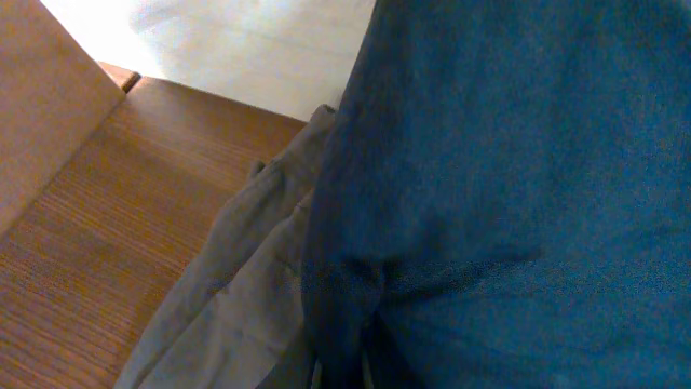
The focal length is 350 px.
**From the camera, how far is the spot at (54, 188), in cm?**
28.2cm from the camera.

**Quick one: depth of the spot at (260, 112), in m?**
0.299m.

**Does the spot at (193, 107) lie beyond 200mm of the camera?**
Yes

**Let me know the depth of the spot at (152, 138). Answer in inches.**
It's 11.7in away.

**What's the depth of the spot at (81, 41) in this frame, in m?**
0.312m, roughly.

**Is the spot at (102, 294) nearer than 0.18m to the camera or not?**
No

